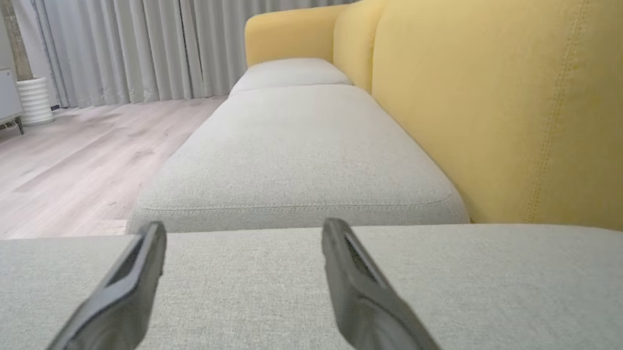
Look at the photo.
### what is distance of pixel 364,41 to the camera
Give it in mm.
1651 mm

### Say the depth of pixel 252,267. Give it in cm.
36.0 cm

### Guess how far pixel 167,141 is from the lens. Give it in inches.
85.9 in

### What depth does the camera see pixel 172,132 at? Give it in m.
2.394 m

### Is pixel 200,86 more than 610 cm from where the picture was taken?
Nope

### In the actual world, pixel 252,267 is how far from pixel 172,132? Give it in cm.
222.6 cm

